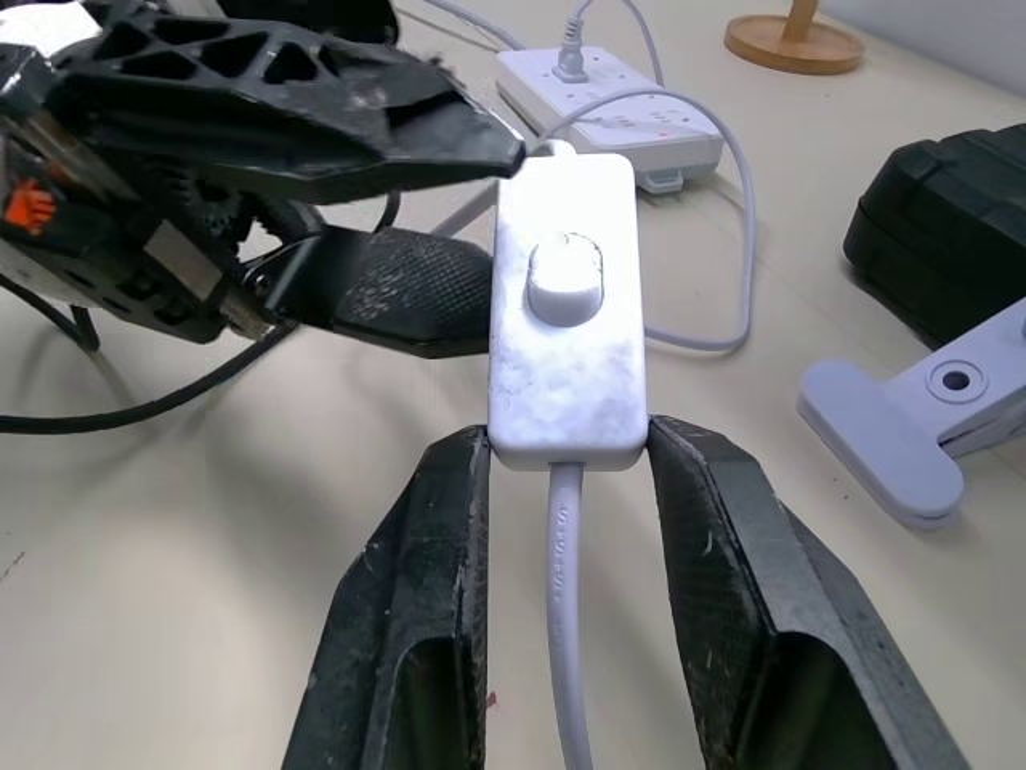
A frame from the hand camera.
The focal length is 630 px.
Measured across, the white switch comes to 25 mm.
